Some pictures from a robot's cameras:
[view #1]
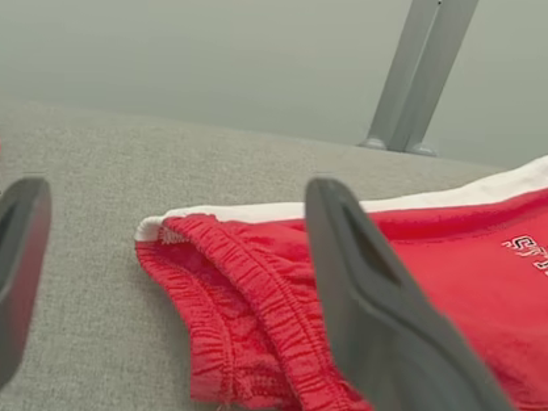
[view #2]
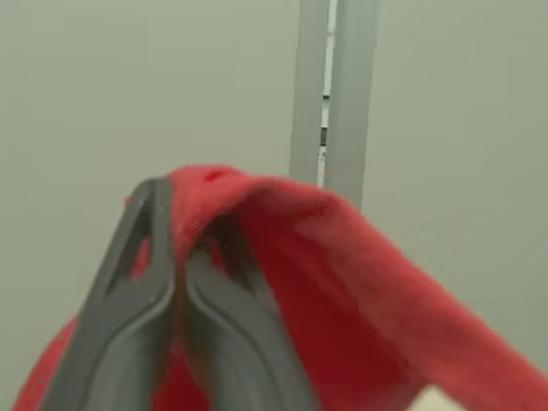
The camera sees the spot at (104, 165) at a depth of 57.9 centimeters.
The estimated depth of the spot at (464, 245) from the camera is 73.0 centimeters.
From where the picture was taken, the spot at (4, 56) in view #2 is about 53.1 centimeters away.
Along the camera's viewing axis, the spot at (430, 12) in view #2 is 67.5 centimeters out.
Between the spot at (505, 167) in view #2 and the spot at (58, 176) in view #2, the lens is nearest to the spot at (58, 176) in view #2.
